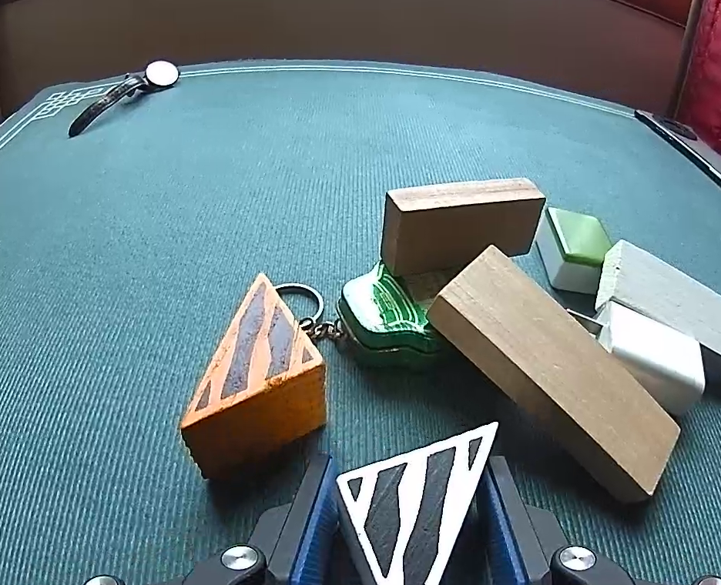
- Between the green-topped tile at (574, 250) and the wristwatch at (127, 92), what's the distance in millimeters?
- 348mm
- Which is closest to the camera between the green-topped tile at (574, 250) and the green felt table at (19, 362)?
- the green felt table
- Tell me if the dark phone at (705, 162) is nearer to the camera than 200mm. Yes or no?
- no
- What's the extra depth of the point at (252, 213) beyond the green keychain at (389, 315) in millimeters?
- 73mm
- Looking at this photo, what's the depth of the white charger at (655, 354) in millimeters?
- 142mm
- For this image, determine the depth of the short wooden block at (462, 223). Answer in millimeters.
- 157mm
